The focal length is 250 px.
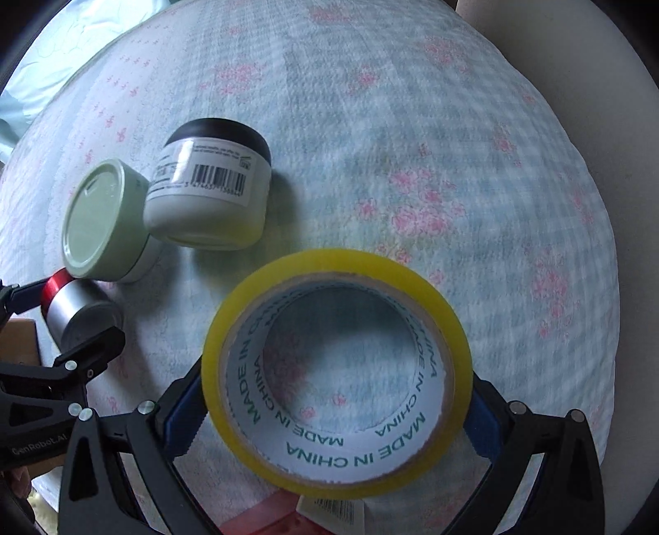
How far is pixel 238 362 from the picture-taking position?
90 millimetres

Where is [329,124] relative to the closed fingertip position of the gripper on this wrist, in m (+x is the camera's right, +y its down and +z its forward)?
(-0.002, -0.130, 0.001)

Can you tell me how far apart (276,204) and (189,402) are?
10.2cm

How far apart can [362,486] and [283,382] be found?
2.62 inches

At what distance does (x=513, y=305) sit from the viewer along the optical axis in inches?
4.73

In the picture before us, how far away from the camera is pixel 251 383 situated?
0.102 meters

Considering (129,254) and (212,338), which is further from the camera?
(129,254)

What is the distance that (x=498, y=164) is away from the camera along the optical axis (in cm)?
12.7

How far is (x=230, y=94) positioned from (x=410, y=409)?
0.743ft

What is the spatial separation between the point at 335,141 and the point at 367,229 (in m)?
0.056

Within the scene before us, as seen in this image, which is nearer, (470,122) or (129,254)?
(129,254)

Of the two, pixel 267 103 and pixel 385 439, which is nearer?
pixel 385 439

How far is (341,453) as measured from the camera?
90 mm

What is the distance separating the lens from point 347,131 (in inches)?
5.10

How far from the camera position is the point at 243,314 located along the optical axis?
80 mm

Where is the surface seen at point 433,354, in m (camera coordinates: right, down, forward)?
(0.037, 0.026, 0.084)

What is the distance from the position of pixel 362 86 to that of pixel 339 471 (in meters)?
0.213

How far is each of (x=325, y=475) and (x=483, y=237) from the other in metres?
0.140

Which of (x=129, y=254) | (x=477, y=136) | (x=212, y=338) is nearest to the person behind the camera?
(x=212, y=338)

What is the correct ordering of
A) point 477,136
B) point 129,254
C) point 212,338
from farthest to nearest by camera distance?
point 477,136 → point 129,254 → point 212,338

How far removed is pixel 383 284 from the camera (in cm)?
7.8

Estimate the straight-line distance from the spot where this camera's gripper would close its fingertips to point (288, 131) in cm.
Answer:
12.8

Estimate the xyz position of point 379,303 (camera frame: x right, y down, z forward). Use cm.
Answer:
(2.4, 1.1, 12.2)

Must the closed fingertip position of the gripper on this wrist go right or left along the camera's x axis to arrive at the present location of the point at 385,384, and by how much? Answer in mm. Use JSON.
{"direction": "right", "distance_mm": 27}

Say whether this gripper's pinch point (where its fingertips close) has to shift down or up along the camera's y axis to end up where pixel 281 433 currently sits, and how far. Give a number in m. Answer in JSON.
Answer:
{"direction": "down", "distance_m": 0.031}

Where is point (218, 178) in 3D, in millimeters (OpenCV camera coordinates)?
(-43, -39, 85)

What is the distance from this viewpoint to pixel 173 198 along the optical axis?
80mm
